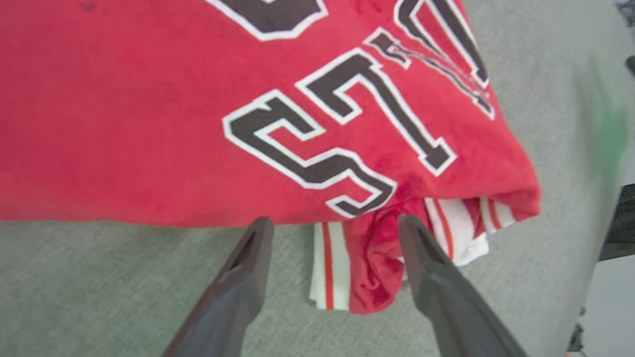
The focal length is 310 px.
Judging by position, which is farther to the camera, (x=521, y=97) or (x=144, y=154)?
(x=521, y=97)

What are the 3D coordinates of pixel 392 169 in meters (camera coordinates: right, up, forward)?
(0.037, 0.005, 0.155)

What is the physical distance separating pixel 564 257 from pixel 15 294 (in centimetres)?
35.0

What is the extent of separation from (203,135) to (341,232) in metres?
0.082

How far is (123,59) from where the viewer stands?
123 millimetres

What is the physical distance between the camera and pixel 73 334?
13.1 cm

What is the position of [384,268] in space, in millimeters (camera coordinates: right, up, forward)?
(34, -46, 159)

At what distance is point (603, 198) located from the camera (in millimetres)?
286

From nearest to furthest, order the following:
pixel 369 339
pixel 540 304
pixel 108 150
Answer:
pixel 108 150 → pixel 369 339 → pixel 540 304

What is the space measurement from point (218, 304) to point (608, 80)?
0.442 metres

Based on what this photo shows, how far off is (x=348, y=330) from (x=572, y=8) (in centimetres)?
39.3

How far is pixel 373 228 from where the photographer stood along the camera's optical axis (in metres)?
0.162

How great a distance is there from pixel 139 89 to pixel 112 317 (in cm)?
9.6

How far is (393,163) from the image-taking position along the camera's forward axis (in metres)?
0.154

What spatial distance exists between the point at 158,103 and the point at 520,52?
0.907ft

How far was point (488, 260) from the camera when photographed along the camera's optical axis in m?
0.205

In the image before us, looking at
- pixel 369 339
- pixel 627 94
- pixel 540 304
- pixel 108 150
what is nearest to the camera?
pixel 108 150

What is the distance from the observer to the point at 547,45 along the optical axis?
0.271m

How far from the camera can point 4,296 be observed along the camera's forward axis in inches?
5.05

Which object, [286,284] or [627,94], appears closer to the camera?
[286,284]

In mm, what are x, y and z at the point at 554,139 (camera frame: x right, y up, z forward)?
(203, 33, 253)

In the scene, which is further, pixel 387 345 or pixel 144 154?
pixel 387 345

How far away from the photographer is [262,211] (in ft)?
0.466
